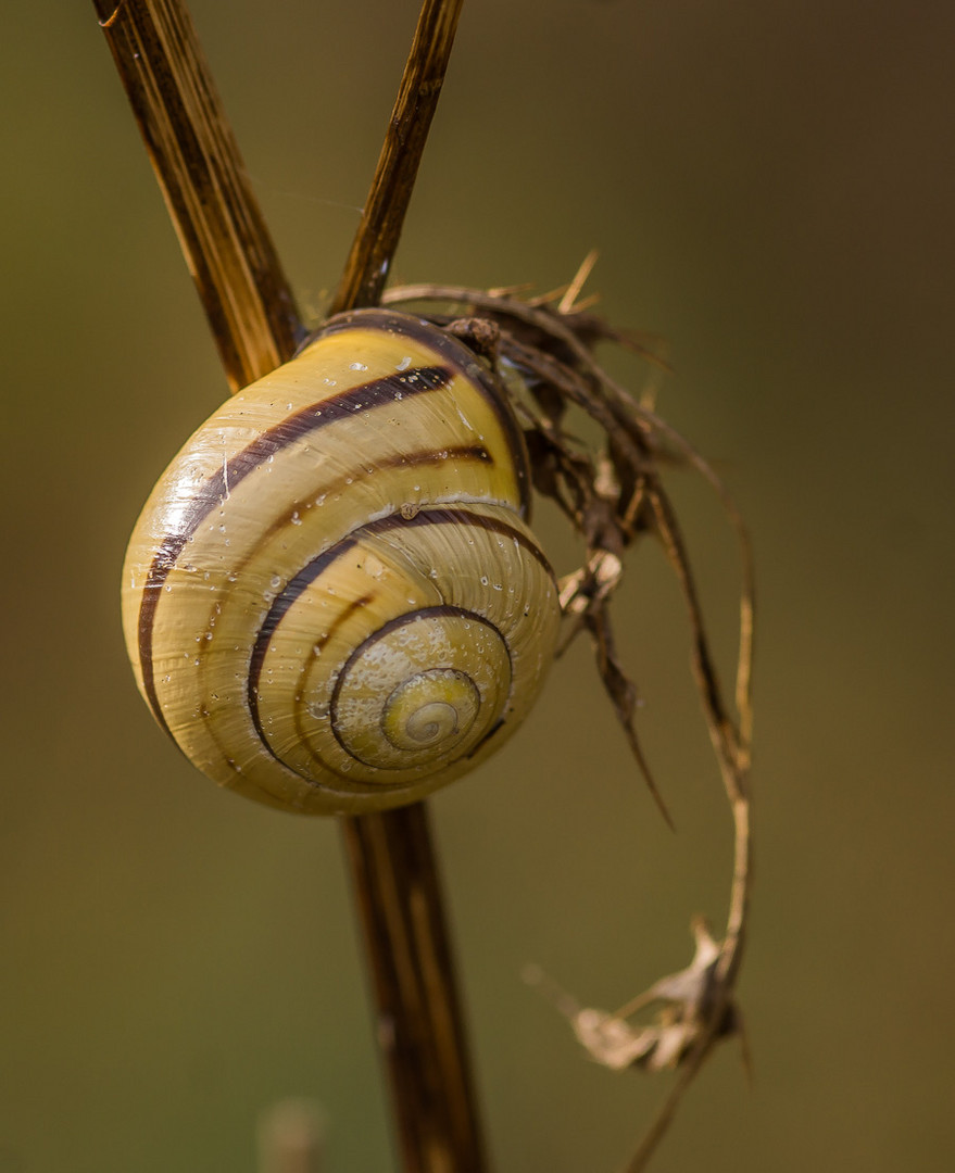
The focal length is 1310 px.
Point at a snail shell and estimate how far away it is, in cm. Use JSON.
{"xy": [346, 574], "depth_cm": 5.4}
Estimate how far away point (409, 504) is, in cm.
5.5
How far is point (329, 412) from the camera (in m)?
0.054
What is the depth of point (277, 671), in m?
0.054
